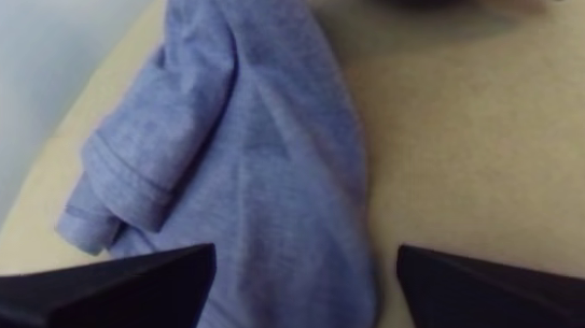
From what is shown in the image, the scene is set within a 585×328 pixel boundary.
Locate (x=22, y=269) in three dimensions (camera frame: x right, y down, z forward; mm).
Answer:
(-201, 78, 214)

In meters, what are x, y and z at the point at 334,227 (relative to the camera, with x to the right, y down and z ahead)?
(0.013, 0.020, 0.118)

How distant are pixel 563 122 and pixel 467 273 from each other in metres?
0.086

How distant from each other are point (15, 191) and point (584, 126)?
0.554m

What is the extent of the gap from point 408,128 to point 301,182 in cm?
4.8

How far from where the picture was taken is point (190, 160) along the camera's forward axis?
0.169m

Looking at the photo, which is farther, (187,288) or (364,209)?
(364,209)

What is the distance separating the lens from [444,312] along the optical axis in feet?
0.254

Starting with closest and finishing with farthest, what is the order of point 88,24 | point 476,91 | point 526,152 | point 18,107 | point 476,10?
1. point 526,152
2. point 476,91
3. point 476,10
4. point 18,107
5. point 88,24

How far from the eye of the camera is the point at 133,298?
6.3cm

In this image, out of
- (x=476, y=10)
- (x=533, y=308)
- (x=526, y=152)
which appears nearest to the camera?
(x=533, y=308)

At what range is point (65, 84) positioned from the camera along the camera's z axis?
1.444 feet

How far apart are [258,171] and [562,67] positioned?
5.40 inches

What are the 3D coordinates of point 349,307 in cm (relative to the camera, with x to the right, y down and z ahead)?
(1.7, 4.5, 10.9)

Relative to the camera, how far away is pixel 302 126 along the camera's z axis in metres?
0.129

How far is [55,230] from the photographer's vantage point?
0.707ft

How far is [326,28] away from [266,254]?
13.4cm

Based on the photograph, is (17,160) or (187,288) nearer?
(187,288)

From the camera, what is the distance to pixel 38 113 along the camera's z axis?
410 millimetres

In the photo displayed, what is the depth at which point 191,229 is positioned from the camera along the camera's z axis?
0.515ft

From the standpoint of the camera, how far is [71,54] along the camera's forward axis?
0.441 metres

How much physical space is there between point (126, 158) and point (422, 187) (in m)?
0.130

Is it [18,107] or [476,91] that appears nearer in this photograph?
[476,91]
